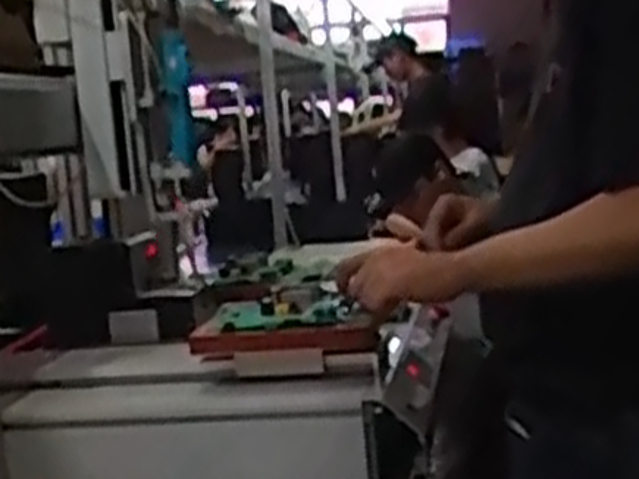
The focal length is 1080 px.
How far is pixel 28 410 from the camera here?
1.166 metres

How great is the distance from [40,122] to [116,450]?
408 mm

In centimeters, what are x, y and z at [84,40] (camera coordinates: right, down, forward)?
(-27.8, -23.6, 127.8)

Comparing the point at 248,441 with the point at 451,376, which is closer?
the point at 248,441

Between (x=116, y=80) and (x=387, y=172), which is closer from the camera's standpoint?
(x=116, y=80)

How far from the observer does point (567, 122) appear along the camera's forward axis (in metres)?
1.105

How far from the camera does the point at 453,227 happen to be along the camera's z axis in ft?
4.397

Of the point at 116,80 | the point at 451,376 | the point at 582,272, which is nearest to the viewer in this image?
the point at 582,272

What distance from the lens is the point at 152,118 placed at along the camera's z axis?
131.7 cm

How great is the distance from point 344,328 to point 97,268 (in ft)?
1.245

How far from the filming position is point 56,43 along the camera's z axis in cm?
130.8

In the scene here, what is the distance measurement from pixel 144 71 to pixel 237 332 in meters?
0.377

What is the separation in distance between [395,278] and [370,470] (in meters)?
0.204

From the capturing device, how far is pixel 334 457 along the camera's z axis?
1075 mm

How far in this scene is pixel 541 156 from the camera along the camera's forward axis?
1199 millimetres

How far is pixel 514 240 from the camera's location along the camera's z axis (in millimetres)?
1043

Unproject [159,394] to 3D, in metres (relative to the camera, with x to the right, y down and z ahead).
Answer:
(-0.174, 0.168, 1.163)

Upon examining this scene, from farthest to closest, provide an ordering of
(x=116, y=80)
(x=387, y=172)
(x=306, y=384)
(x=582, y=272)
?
1. (x=387, y=172)
2. (x=116, y=80)
3. (x=306, y=384)
4. (x=582, y=272)

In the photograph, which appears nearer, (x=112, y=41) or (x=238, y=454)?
(x=238, y=454)

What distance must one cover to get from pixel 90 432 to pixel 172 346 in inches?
7.97

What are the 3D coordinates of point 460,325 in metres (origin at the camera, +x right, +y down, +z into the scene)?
(0.194, 0.119, 1.490)

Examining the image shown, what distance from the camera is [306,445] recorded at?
42.23 inches

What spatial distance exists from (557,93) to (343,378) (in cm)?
37.2
